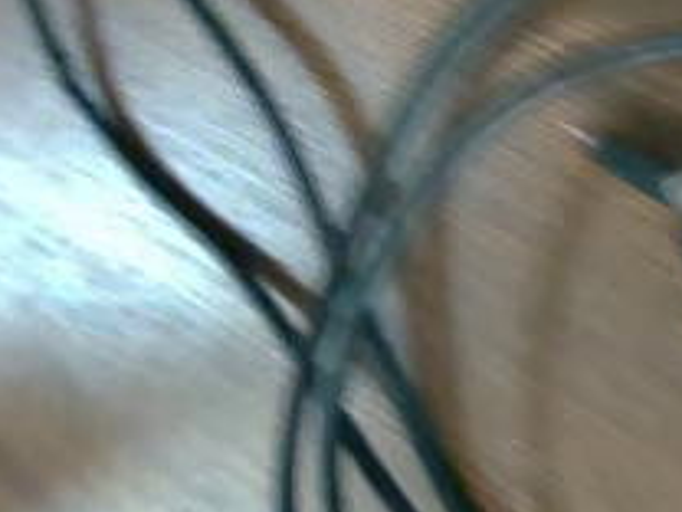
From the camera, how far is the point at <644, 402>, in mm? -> About 219 millimetres.
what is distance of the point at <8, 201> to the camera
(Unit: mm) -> About 344 millimetres.
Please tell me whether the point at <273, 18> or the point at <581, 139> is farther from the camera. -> The point at <273, 18>.
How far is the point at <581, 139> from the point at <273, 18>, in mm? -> About 90 millimetres.
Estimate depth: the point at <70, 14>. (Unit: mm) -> About 320 millimetres.
